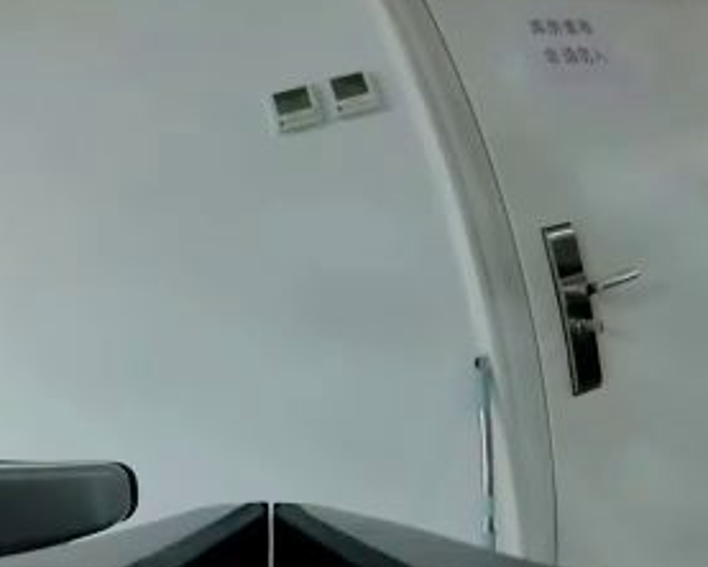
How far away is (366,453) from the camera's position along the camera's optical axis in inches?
26.64

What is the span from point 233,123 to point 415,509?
2.657ft

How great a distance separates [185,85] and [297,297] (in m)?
0.47

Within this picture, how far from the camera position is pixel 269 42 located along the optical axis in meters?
0.69

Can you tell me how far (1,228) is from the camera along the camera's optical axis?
592 mm

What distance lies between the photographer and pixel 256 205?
0.67 metres

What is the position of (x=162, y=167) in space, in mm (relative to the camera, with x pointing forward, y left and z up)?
(647, 350, 223)

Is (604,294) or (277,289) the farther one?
(604,294)

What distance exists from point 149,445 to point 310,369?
34.2cm

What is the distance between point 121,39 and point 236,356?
704 mm

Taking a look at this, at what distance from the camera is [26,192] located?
604mm

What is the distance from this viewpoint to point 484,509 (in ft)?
2.11

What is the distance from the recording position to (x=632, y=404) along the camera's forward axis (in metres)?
0.75

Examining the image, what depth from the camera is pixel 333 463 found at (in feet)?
2.19

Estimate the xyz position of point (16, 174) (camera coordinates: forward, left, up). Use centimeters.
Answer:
(60.1, 68.5, 24.0)

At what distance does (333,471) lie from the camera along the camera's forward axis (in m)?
0.67

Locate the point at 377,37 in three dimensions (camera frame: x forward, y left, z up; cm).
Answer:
(71.4, -6.0, 49.1)

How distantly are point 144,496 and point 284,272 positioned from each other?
52.1 cm

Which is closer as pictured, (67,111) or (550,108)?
(67,111)

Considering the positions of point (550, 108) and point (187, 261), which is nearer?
point (187, 261)

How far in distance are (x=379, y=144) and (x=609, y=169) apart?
0.50 metres
